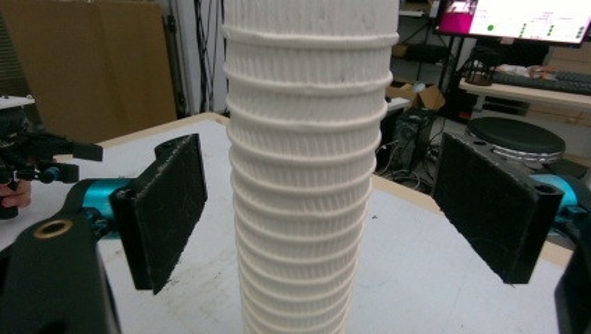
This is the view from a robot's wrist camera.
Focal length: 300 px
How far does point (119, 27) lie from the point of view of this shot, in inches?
I'd say 67.9 inches.

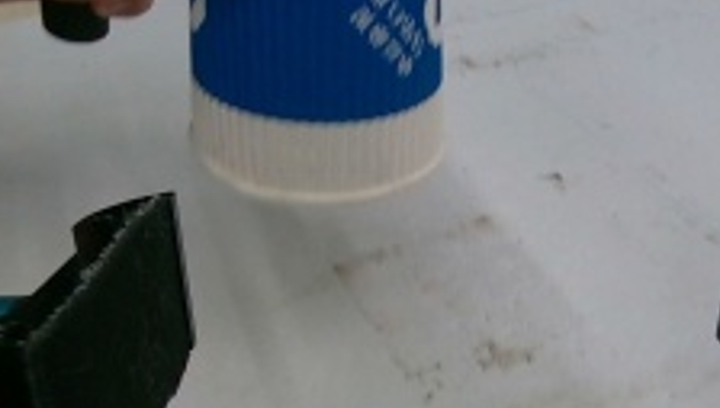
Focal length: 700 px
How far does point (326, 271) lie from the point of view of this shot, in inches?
I'd say 11.2 inches.

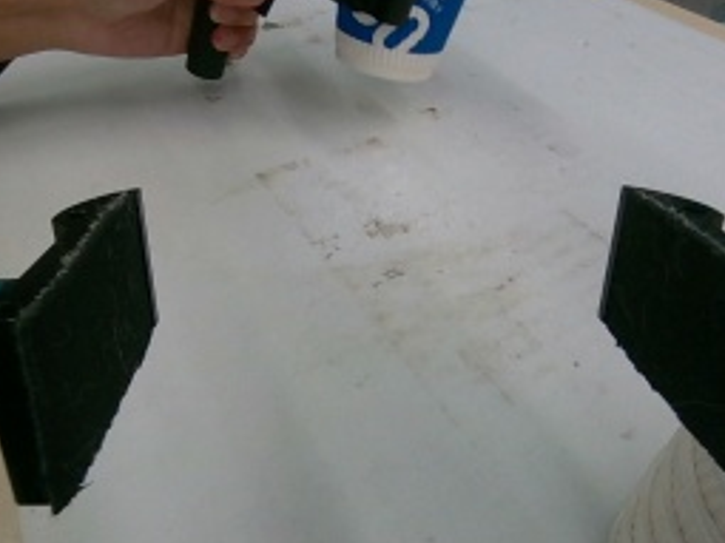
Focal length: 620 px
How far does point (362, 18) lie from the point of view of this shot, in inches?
I'd say 12.3 inches.

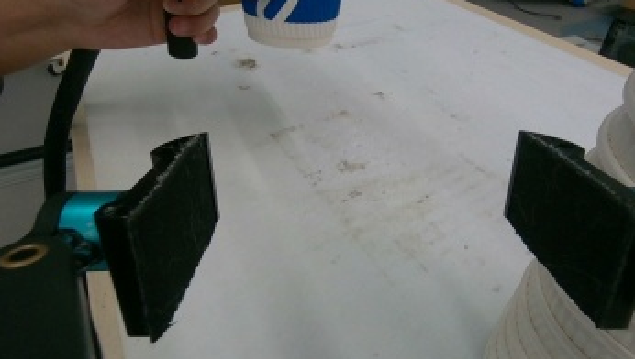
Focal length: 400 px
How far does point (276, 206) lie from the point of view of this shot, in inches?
I'd say 11.0 inches.

